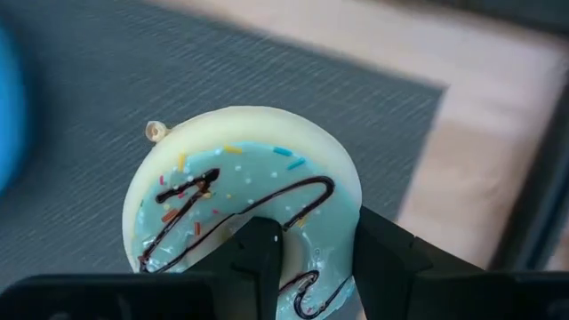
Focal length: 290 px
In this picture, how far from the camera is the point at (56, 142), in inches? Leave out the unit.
9.0
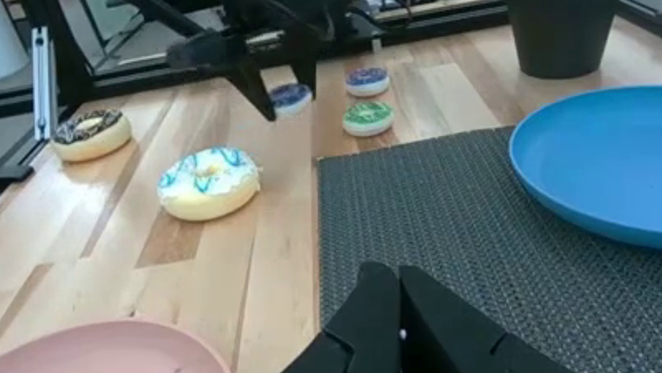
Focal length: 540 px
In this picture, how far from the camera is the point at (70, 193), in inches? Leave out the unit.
20.8
